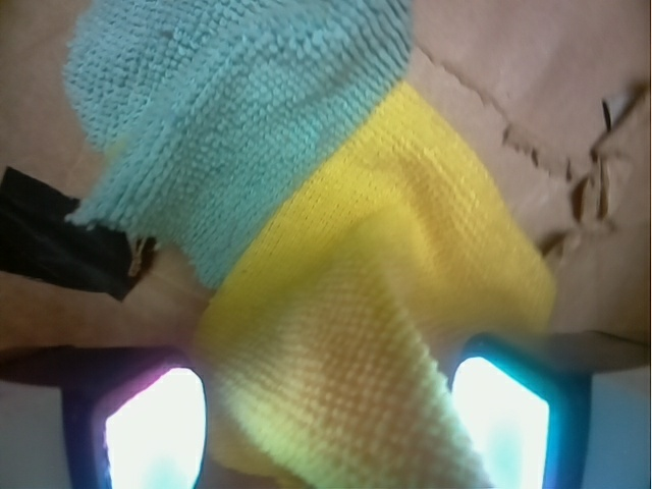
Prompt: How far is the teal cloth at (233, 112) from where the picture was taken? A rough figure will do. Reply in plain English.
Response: Looks like 8 centimetres.

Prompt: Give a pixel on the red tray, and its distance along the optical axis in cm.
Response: I don't see the red tray anywhere in the frame.

